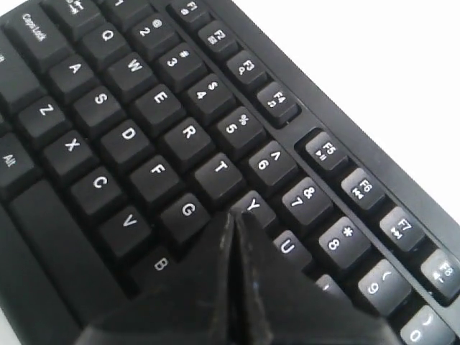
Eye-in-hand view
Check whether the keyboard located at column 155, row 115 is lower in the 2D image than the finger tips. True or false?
False
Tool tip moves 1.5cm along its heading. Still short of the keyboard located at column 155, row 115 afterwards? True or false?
True
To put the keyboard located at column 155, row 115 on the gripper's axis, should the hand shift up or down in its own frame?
Up
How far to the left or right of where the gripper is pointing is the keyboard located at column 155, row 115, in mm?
30mm to the left
